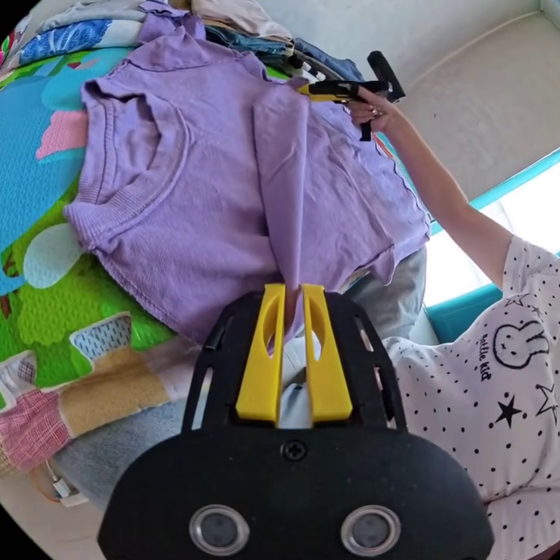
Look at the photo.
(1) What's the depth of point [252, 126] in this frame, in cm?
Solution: 30.3 cm.
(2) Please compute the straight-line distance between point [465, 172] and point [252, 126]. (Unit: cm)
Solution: 216.1 cm.
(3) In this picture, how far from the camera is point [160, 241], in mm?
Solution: 174 mm.
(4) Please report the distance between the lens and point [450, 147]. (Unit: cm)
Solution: 134.0 cm.
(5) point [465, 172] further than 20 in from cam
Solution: Yes.
